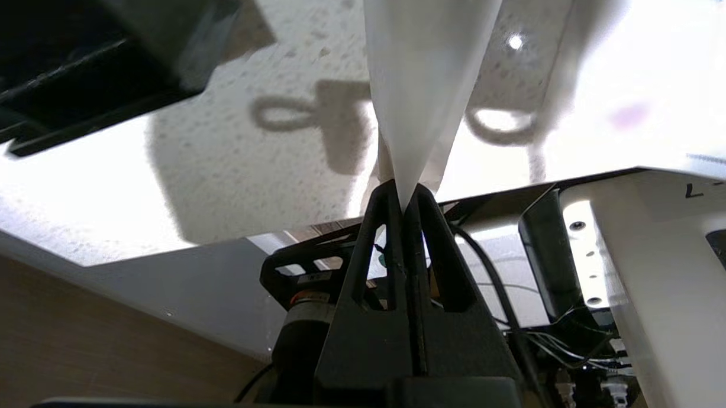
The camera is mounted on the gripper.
Question: Where along the depth axis is pixel <9, 201>, counting from the camera? Tell me briefly.
Answer: Pixel <9, 201> sits 26.2 cm from the camera.

Question: Looking at this photo, is pixel <170, 320> or the counter at <238, 159> farther from where the picture was taken? Tell me briefly.
Answer: Looking at pixel <170, 320> and the counter at <238, 159>, the one further back is pixel <170, 320>.

Question: Now find how far the counter at <238, 159> is from pixel <9, 201>. Tell me briefly.
Answer: A straight line from pixel <9, 201> to the counter at <238, 159> would be 18.7 cm long.

Question: If I'm looking through this camera, how far away is pixel <75, 244>? Tell me briefly.
Answer: Looking through the camera, pixel <75, 244> is about 31.1 cm away.

Question: Can you tell how far pixel <723, 224> is from the camera? Tell me briefly.
Answer: From the viewpoint of this photo, pixel <723, 224> is 21.1 cm away.

